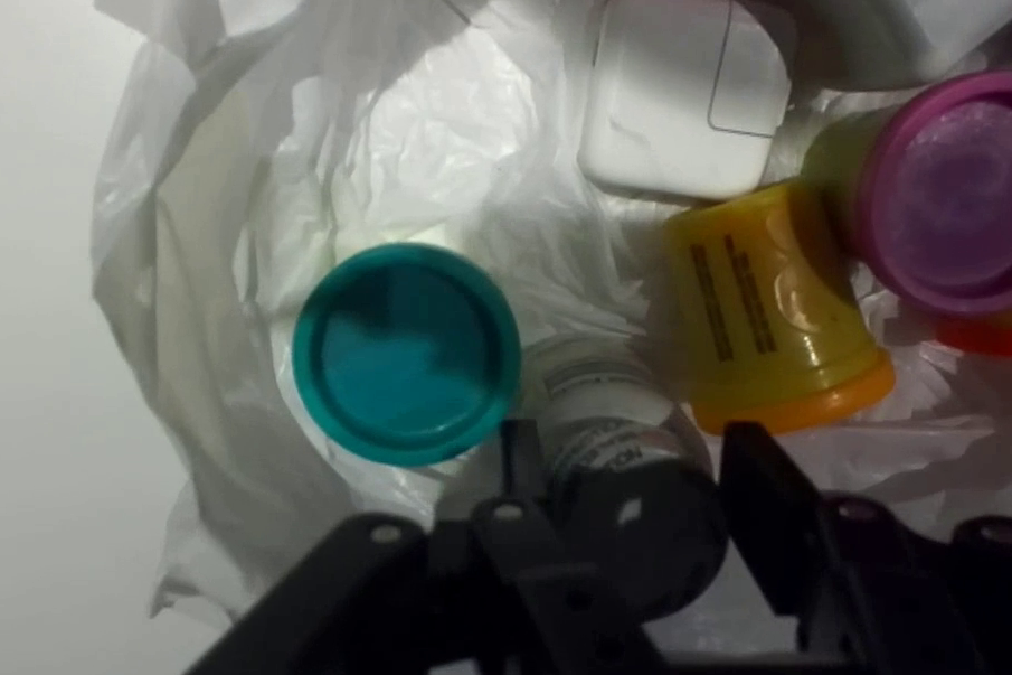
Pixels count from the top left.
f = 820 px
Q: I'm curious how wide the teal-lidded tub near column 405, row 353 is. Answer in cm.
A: Somewhere near 5.1 cm.
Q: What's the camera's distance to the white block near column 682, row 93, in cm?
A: Close to 18.9 cm.
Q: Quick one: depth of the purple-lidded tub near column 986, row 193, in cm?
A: The depth is 17.7 cm.
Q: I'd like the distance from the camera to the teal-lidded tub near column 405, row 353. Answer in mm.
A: The depth is 185 mm.
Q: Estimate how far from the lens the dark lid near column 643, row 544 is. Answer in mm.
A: The depth is 156 mm.
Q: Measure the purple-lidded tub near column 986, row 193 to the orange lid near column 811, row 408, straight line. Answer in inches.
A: About 2.3 in, straight-line.
